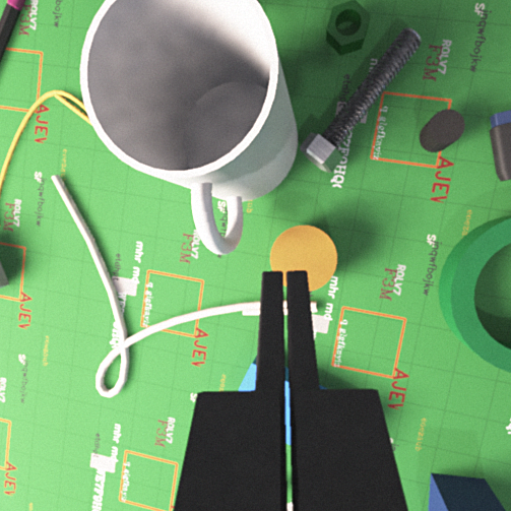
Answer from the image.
> How far forward along the tool axis does the bolt located at (360, 103) sit relative to the gripper's fingertips?
~15.8 cm
> how far do the fingers have to go forward to get to the cap located at (442, 130)
~13.7 cm
> Compute the distance from the fingertips to the nut located at (344, 15).
~21.7 cm
